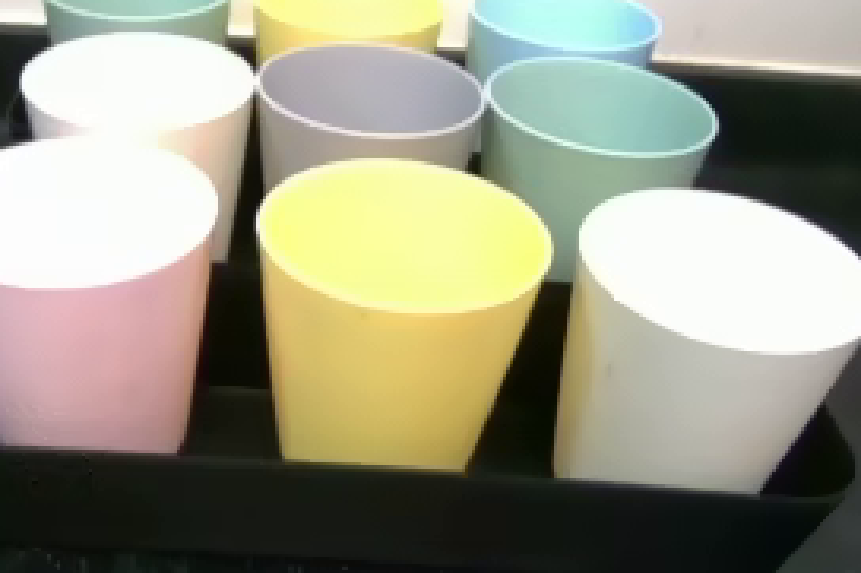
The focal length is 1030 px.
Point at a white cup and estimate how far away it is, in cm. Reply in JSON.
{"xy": [723, 299], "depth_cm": 27.2}
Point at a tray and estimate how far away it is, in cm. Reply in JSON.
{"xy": [216, 501], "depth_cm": 27.1}
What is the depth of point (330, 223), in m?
0.30
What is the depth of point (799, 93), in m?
0.47
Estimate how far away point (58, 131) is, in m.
0.31
